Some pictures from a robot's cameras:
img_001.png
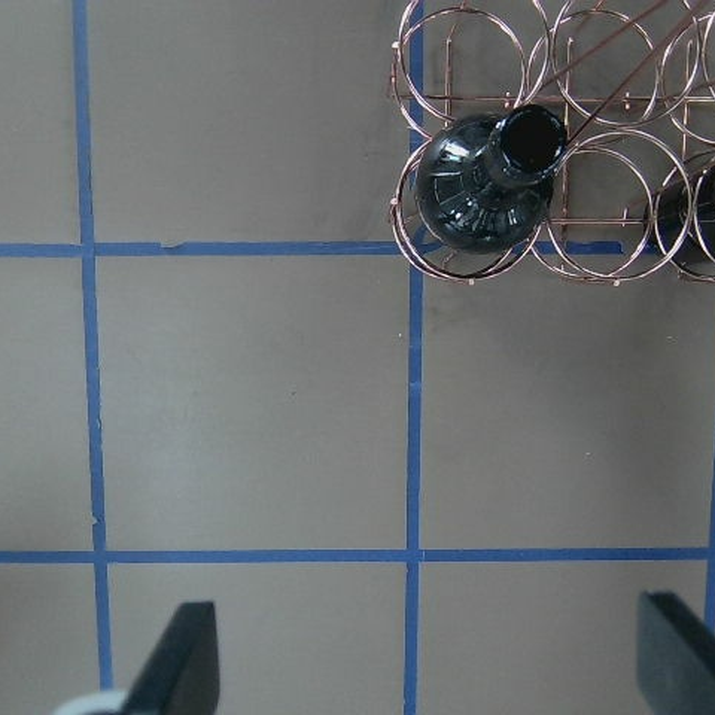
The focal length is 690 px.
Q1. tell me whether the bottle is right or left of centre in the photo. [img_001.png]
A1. Right

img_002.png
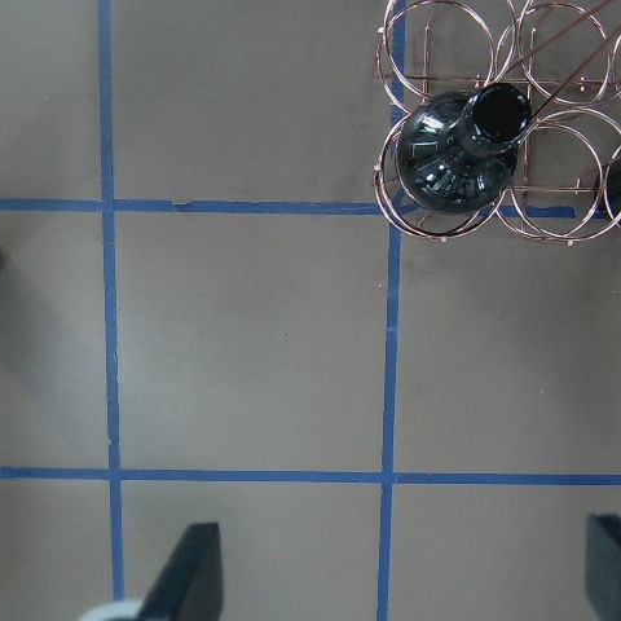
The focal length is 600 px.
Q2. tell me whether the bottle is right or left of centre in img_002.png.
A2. Right

